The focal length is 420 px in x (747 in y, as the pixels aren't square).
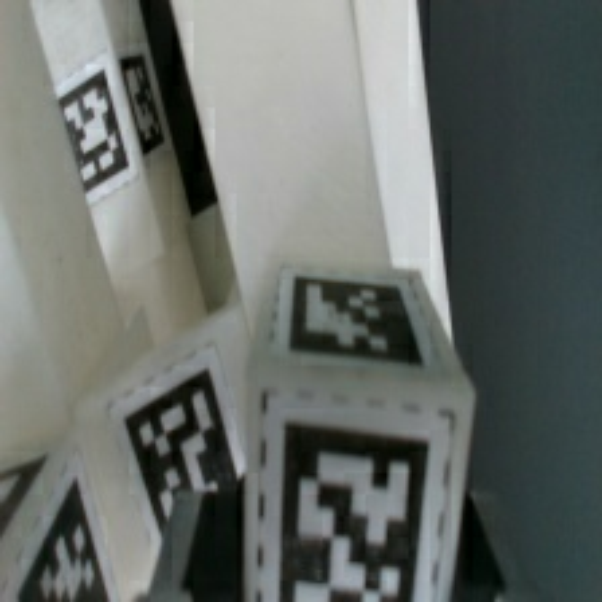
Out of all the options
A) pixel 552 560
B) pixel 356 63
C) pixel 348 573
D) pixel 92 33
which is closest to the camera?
pixel 348 573

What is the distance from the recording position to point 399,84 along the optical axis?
149 mm

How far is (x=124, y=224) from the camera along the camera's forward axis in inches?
6.23

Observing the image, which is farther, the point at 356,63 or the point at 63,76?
the point at 63,76

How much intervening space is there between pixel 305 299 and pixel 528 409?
0.563 feet

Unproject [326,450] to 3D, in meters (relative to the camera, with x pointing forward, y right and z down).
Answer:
(0.058, 0.003, 0.012)

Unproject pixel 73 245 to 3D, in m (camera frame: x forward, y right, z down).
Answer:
(0.105, -0.057, -0.007)

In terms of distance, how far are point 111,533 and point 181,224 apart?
9.3 centimetres

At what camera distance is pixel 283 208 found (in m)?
0.086

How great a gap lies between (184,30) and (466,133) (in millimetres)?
136

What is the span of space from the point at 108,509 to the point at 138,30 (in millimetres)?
113

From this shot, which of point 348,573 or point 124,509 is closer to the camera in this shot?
point 348,573

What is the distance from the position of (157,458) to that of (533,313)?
0.170 meters

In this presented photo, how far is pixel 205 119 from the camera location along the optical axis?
0.270 ft

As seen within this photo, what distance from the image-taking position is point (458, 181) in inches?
7.23

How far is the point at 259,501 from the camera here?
59 millimetres

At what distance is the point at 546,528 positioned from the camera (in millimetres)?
215

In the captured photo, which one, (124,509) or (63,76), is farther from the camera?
(63,76)

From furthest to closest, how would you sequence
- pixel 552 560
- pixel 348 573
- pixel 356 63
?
pixel 552 560
pixel 356 63
pixel 348 573

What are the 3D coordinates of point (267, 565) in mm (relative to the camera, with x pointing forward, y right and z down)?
(61, -5, 22)

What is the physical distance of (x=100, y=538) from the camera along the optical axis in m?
0.096

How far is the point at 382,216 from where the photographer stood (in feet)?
0.287

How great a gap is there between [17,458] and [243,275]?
53mm
